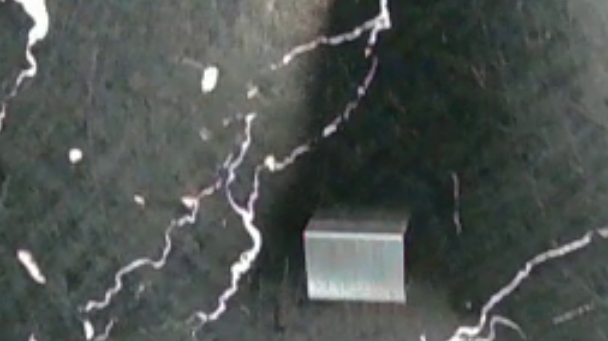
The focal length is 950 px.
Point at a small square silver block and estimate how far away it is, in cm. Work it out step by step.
Location: (356, 250)
Edge pixels: (306, 258), (402, 258)
Apparent size = 402 - 306 = 96 px
Actual size: about 1.6 cm
Depth = focal length * actual size / apparent size = 950 * 1.6 / 96 = 15.8 cm
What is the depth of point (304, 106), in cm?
15.6
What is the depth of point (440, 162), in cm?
15.6
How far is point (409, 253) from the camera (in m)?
0.164
